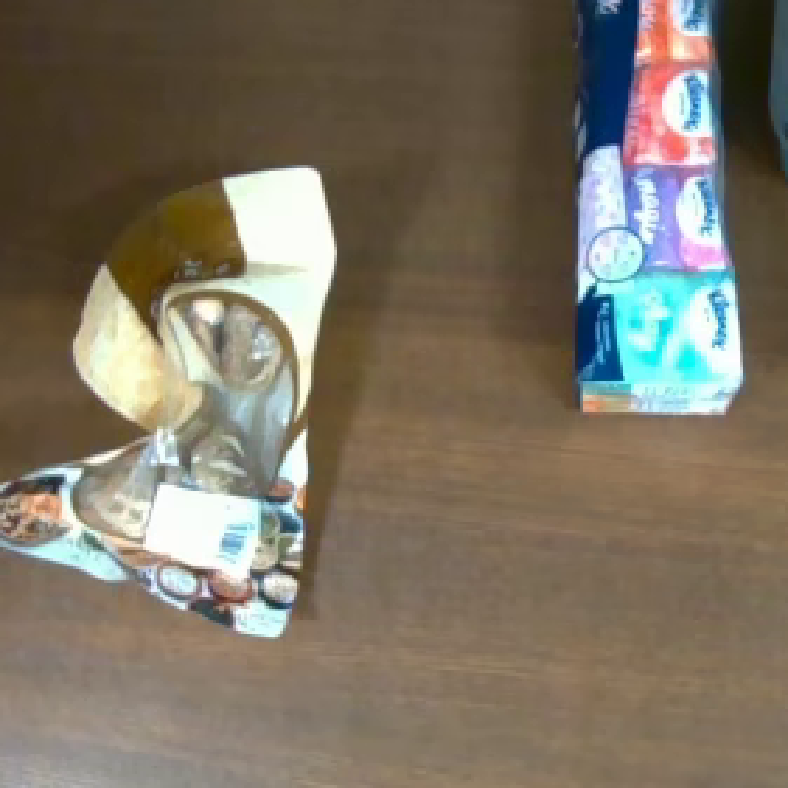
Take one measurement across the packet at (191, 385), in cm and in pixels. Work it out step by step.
True size ≈ 19.9 cm
Endpoints: (122, 580), (269, 171)
Apparent size = sqrt((269 - 122)^2 + (580 - 171)^2) = 435 px
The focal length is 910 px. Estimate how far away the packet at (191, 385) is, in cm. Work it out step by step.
Distance from the camera = focal length * true size / apparent size = 910 * 19.9 / 435 = 41.6 cm
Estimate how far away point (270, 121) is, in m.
0.504
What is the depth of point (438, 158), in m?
0.492
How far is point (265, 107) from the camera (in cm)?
50.6
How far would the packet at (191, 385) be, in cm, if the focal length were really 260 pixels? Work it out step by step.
Distance from the camera = focal length * true size / apparent size = 260 * 19.9 / 435 = 11.9 cm
